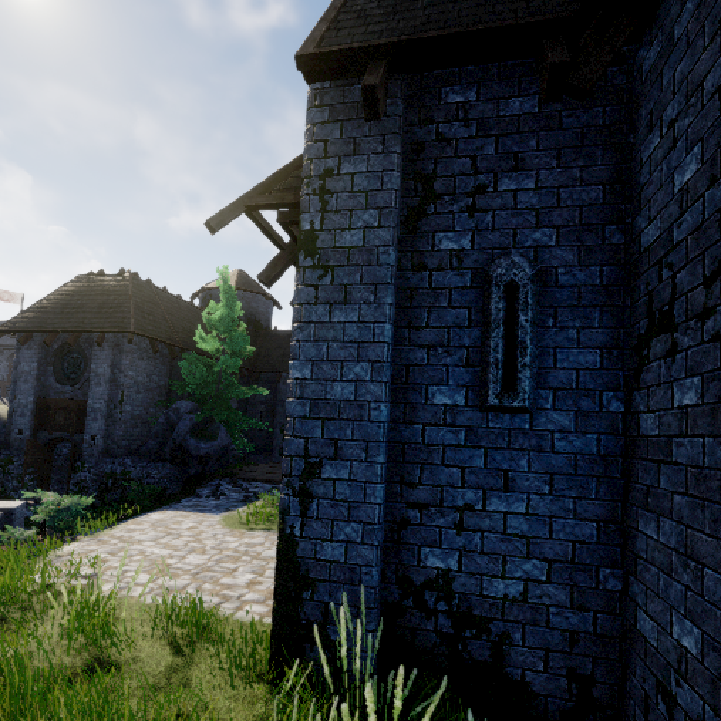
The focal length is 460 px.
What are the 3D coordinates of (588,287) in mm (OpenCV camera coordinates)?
(2029, -632, 4221)

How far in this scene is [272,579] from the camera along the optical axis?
22.4 ft

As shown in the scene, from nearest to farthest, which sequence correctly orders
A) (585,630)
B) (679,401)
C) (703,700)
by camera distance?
1. (703,700)
2. (679,401)
3. (585,630)

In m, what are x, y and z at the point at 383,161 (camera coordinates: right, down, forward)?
(0.21, -1.91, 4.59)

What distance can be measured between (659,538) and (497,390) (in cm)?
162

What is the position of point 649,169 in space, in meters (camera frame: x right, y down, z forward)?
(2.31, -1.51, 3.88)

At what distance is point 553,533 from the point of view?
3.93m

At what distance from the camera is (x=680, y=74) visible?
344 cm

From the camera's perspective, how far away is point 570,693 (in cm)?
370

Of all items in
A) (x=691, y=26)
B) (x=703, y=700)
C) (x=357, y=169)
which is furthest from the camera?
(x=357, y=169)

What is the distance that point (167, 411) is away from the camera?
18.6m

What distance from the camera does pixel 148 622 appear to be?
5102 mm

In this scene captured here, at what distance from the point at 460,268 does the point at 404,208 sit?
2.76 ft

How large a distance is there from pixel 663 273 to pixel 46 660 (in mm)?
6344

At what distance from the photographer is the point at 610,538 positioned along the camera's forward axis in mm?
3843

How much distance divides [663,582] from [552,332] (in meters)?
2.13

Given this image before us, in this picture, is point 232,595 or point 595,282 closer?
point 595,282

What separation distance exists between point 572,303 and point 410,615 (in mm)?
3198

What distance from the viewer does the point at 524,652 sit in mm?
3816

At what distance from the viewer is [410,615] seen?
4.04 meters

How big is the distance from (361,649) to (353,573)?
2.14ft

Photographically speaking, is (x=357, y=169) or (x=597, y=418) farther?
(x=357, y=169)

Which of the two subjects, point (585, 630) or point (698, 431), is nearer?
point (698, 431)
